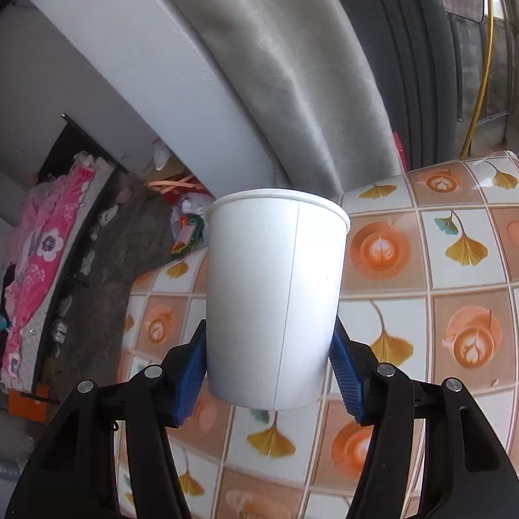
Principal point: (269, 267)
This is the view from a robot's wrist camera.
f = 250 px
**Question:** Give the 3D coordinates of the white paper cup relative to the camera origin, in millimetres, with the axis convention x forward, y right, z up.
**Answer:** (87, 2, -11)

